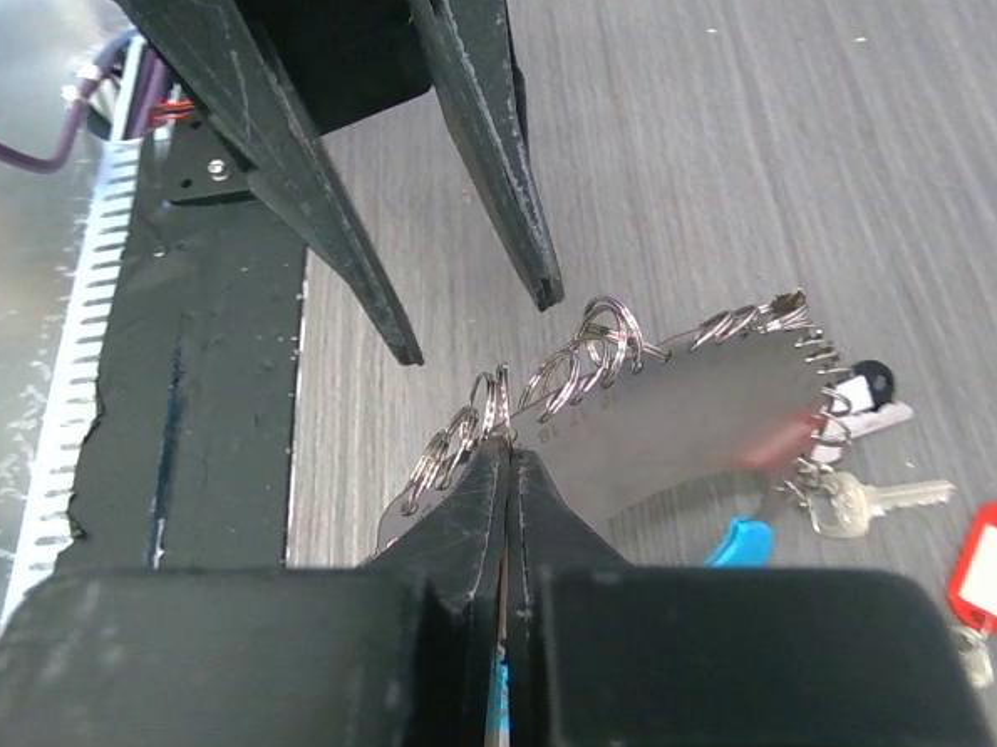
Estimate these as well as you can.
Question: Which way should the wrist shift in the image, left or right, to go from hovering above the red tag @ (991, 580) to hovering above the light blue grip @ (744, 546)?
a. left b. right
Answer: a.

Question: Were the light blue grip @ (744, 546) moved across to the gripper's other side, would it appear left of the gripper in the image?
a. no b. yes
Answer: b.

